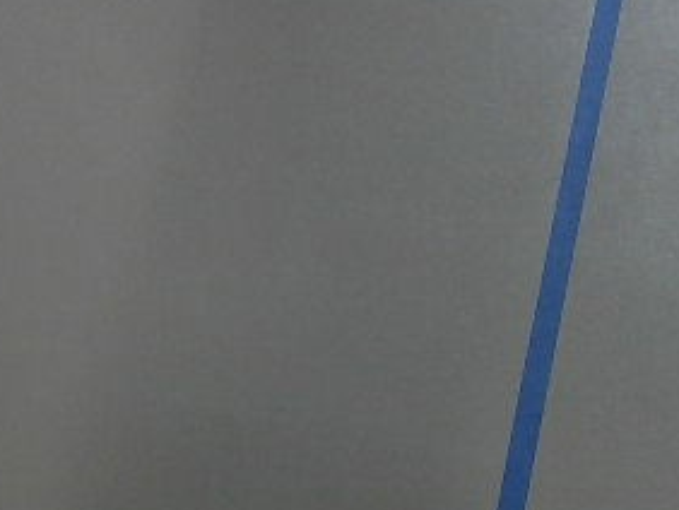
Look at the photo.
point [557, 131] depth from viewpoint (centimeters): 43
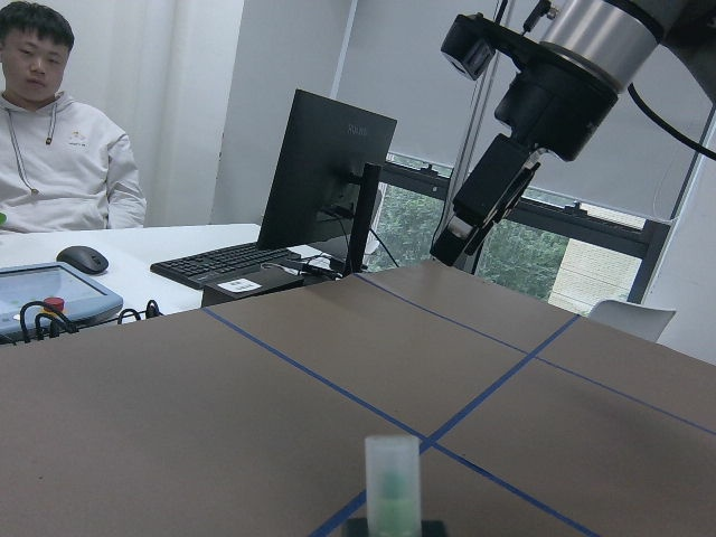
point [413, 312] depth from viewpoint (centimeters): 98
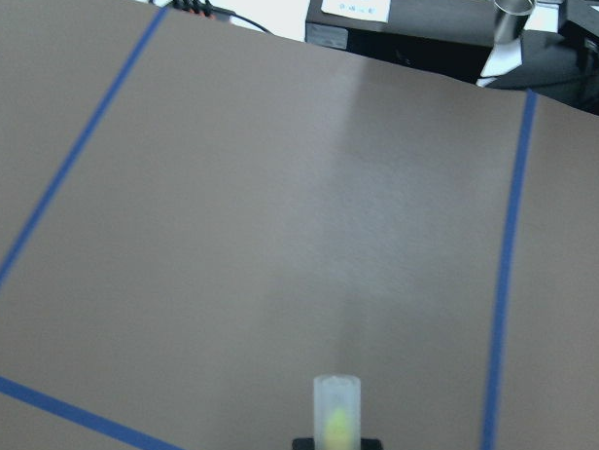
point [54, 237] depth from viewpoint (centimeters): 47
